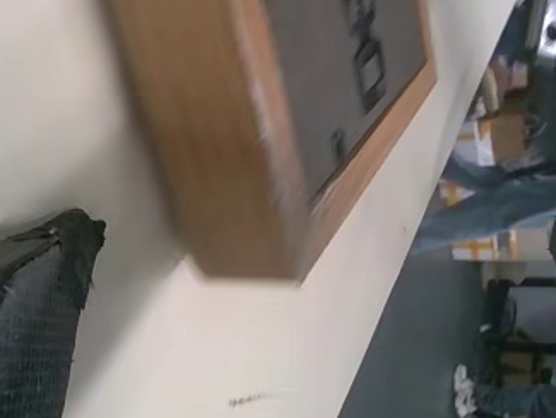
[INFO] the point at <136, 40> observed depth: 4 inches
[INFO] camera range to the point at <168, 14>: 4 inches
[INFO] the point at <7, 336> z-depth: 3 inches
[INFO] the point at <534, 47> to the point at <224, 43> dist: 6 inches
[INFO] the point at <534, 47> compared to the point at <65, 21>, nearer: the point at <65, 21>
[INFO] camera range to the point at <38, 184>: 4 inches
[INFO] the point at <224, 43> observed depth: 4 inches
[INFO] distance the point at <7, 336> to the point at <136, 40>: 2 inches
